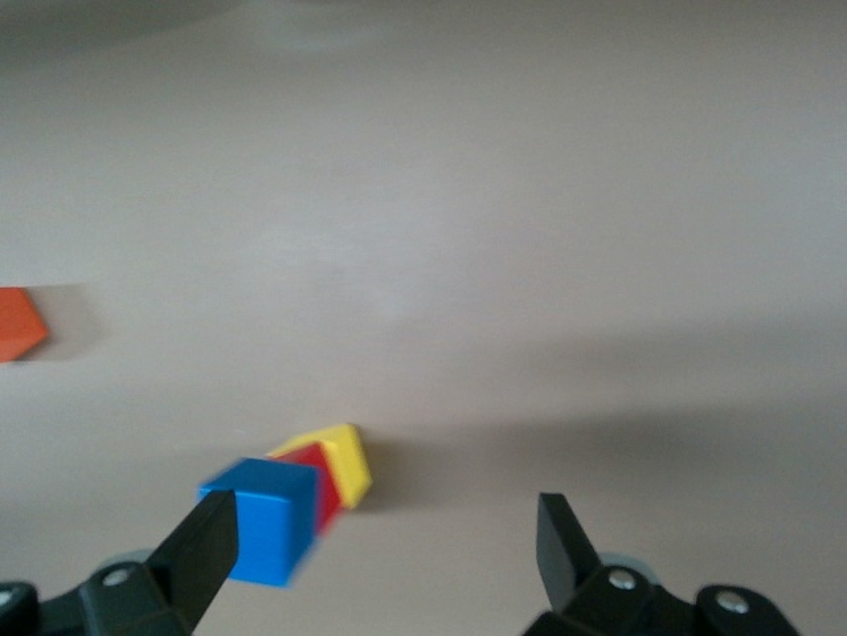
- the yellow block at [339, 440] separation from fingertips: 8.4in.
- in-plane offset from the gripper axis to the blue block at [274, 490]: 2.6in left / 1.5in down.
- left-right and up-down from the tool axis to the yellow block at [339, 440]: 2.0in left / 2.0in down.
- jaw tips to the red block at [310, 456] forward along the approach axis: 6.2in.
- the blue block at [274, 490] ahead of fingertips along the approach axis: 3.7in.
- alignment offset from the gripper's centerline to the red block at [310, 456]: 2.4in left / 1.8in down.
